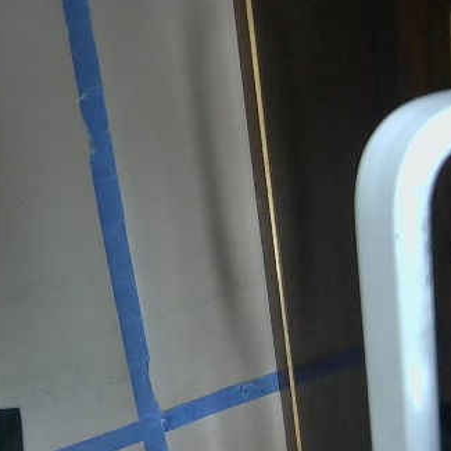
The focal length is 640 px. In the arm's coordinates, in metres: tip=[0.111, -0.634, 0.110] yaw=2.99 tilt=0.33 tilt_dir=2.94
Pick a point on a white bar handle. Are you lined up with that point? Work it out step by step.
White bar handle: at (405, 151)
Where the gripper would land: (108, 296)
Error right in the picture: about 0.021 m
Error up in the picture: about 0.069 m
Picture right, in the arm's axes = (cos(yaw), sin(yaw)) = (cos(2.99), sin(2.99)) = (-0.989, 0.151)
Picture up, in the arm's axes = (-sin(yaw), cos(yaw)) = (-0.151, -0.989)
Move = error right * picture right + error up * picture up = 0.021 * (-0.989, 0.151) + 0.069 * (-0.151, -0.989) = (-0.031, -0.065) m
New position = tip + move = (0.111, -0.634) + (-0.031, -0.065) = (0.080, -0.699) m
Length of the move = sqrt((-0.031)^2 + (-0.065)^2) = 0.072 m
Lined up (within 0.02 m)? 0.072 >= 0.02, so no
